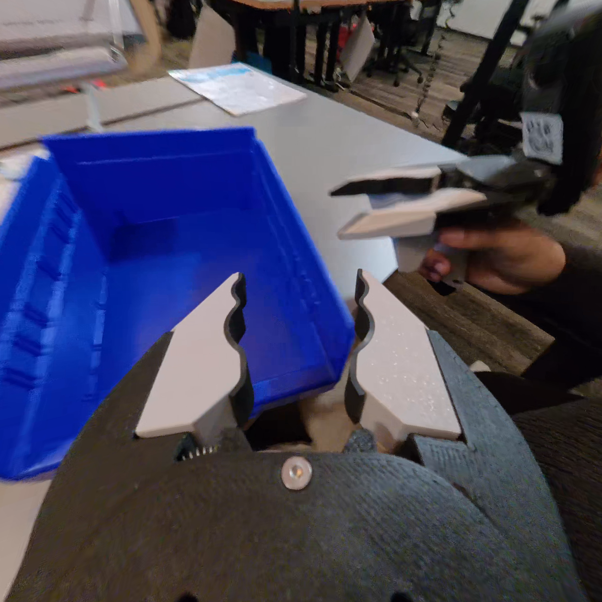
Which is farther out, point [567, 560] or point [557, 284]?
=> Point [557, 284].
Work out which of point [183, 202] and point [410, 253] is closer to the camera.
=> Point [410, 253].
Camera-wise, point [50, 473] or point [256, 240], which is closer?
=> Point [50, 473].
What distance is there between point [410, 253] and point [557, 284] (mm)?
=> Approx. 146 millimetres.
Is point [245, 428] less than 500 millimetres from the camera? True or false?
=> True.
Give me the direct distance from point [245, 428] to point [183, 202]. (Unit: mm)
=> Approx. 289 millimetres.
